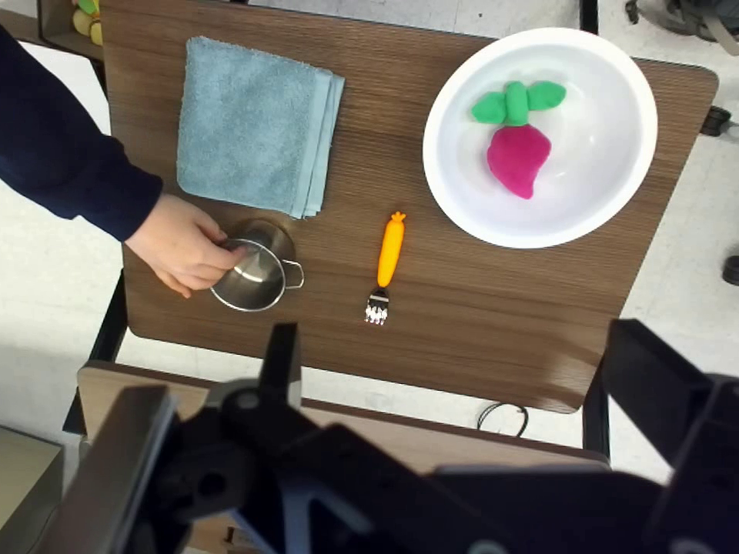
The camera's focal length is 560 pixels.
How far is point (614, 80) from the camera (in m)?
0.503
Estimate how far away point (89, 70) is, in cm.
105.8
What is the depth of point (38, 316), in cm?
174.7
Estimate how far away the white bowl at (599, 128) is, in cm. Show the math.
Real span ≈ 20.9 cm
Edge pixels: (423, 138), (656, 138)
Span in the image = 656 − 423 = 233 px
Distance from the camera = focal length × real span / span in the image = 560 × 20.9 / 233 = 50.2 cm
